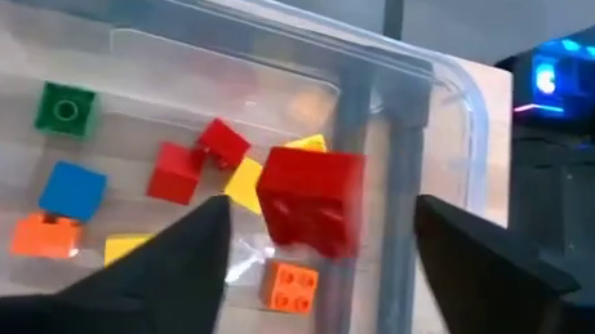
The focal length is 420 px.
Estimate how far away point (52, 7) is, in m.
0.296
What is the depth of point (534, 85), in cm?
129.1
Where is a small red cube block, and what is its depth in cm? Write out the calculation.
Location: (178, 169)
Opposite edges: (168, 200), (184, 147)
Size in the image = sqrt((184 - 168)^2 + (200 - 147)^2) = 55 px
Actual size: about 4.1 cm
Distance from the camera = focal length * actual size / size in the image = 420 * 4.1 / 55 = 31.3 cm
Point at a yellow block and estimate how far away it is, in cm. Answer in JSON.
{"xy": [242, 188], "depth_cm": 29.2}
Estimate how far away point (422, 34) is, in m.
1.493
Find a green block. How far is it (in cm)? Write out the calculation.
Location: (69, 106)
Opposite edges: (63, 132), (72, 87)
Size in the image = sqrt((72 - 63)^2 + (132 - 87)^2) = 46 px
Actual size: about 3.1 cm
Distance from the camera = focal length * actual size / size in the image = 420 * 3.1 / 46 = 28.3 cm
